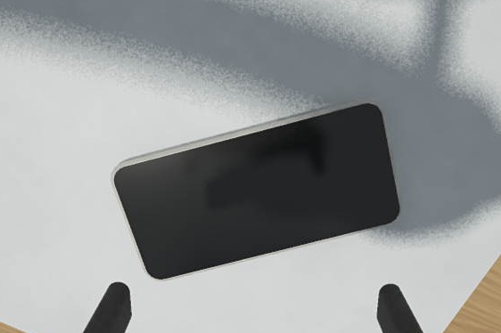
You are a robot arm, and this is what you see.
To be aimed dead at the spot at (x=25, y=92), I should move in my camera view up.
The spot at (x=439, y=302) is positioned to the gripper's right.
I need to move sideways to line up with the spot at (x=25, y=92), and the move is 11.3 centimeters left.
For a straight-on approach to the phone, shift the end effector 0.3 centimeters right and 0.9 centimeters up.
In this image, the depth of the phone is roughly 26.4 centimeters.
Projected onto the approach axis, the distance from the fingertips to the spot at (x=439, y=302) comes to 10.5 centimeters.
